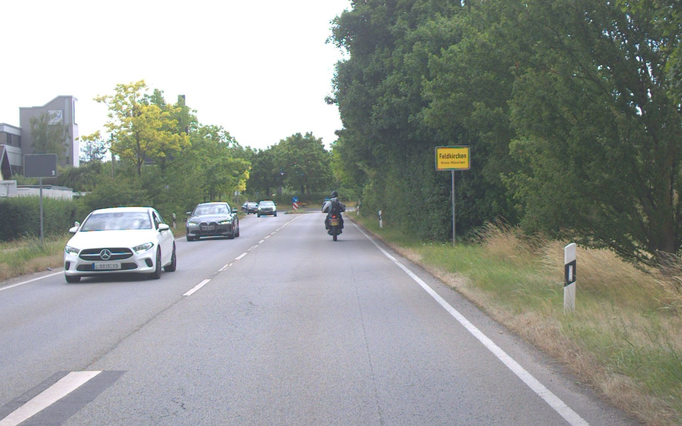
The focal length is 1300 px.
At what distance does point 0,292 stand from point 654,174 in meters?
11.2

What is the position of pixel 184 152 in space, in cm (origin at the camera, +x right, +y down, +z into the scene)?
(-851, -327, 7067)

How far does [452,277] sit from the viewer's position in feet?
78.0

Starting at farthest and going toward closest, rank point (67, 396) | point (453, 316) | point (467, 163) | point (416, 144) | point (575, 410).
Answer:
1. point (416, 144)
2. point (467, 163)
3. point (453, 316)
4. point (67, 396)
5. point (575, 410)

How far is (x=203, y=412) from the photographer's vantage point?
360 inches

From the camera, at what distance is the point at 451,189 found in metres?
39.1

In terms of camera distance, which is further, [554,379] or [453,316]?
[453,316]

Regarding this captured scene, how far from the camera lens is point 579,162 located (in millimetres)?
20124

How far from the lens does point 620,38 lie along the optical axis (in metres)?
18.1

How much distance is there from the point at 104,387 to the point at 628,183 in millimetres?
10592

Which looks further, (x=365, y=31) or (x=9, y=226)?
(x=9, y=226)

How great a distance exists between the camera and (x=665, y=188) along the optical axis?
781 inches

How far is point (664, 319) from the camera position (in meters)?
13.7

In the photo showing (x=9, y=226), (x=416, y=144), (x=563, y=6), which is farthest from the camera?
(x=9, y=226)

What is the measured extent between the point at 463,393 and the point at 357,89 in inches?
1359

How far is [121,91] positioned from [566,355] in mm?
50294

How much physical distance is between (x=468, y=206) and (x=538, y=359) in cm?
2636

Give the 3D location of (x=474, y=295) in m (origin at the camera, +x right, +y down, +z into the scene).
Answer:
(2.03, 1.24, 19.80)

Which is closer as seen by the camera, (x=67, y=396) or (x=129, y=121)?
(x=67, y=396)

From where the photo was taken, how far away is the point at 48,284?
78.4ft

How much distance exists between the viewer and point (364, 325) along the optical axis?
601 inches

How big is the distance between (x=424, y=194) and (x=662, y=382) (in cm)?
3523

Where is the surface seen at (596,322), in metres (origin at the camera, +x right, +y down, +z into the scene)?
(2.74, 1.17, 14.02)
